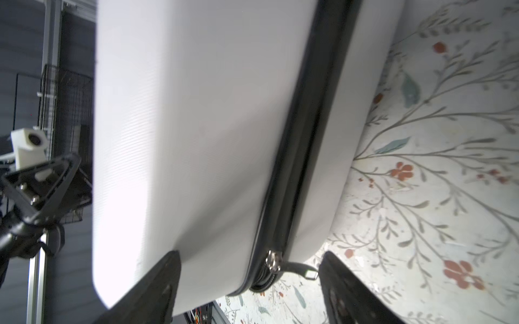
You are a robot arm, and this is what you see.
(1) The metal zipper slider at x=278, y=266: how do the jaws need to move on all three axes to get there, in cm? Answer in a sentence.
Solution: 2.2 centimeters right, 3.6 centimeters down and 2.2 centimeters forward to get there.
